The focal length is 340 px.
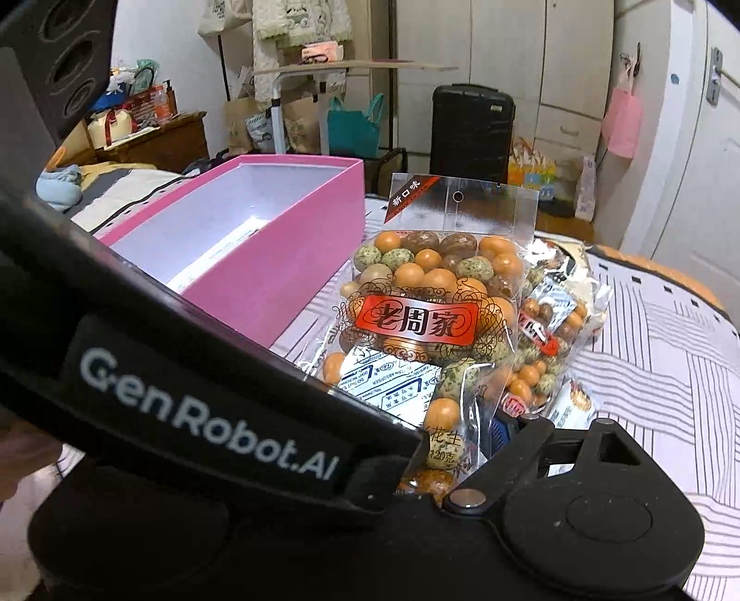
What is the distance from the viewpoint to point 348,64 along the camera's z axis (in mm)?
720

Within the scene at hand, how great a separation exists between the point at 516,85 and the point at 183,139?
1.469 metres

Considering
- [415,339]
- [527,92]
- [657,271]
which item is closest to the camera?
[415,339]

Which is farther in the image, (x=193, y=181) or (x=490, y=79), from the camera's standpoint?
(x=490, y=79)

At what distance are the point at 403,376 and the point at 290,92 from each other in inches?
65.22

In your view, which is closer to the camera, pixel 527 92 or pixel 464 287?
pixel 464 287

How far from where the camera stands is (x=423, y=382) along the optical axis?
0.391 feet

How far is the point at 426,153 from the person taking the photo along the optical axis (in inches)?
62.10

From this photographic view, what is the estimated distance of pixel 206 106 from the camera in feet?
4.774

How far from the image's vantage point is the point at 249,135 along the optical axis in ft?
5.075

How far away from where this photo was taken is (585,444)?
0.236ft

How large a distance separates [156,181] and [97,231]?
9.45 inches

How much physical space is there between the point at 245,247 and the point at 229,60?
6.292 feet

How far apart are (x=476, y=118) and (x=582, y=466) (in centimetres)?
150.4

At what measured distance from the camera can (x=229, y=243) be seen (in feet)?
1.467

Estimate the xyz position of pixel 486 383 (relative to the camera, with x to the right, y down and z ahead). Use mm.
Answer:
(43, 22, 115)

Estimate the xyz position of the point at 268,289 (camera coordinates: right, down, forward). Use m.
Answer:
(-0.080, -0.026, 0.277)

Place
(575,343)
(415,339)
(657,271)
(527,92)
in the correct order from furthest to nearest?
(527,92) > (657,271) > (575,343) > (415,339)

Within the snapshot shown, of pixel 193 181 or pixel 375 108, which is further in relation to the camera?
pixel 375 108

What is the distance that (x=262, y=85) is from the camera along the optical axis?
3.775 ft

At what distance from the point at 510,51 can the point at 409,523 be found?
1751 mm

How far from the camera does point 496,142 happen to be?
4.126ft

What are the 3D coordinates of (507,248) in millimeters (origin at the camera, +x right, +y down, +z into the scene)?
(67, -34, 150)
